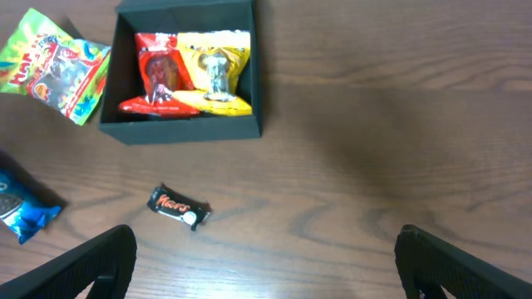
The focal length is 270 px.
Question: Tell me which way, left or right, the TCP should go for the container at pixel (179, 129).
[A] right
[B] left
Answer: [B] left

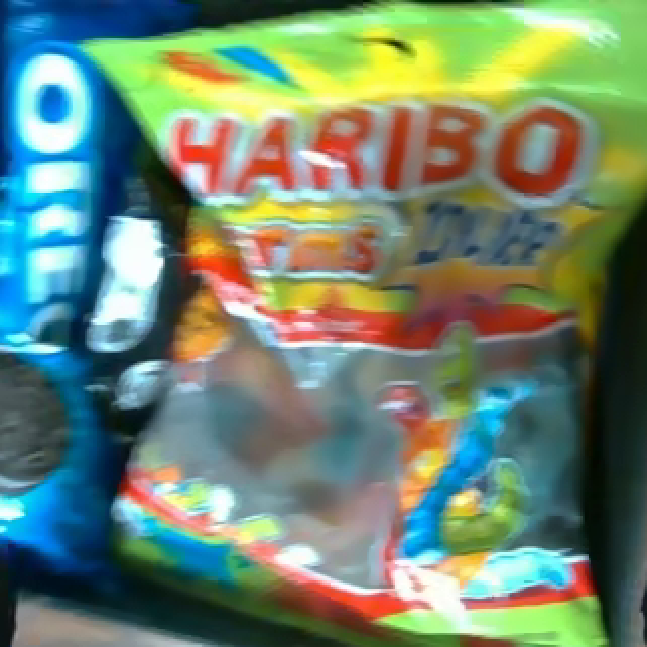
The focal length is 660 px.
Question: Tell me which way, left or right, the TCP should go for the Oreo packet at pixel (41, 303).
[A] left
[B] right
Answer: [A] left

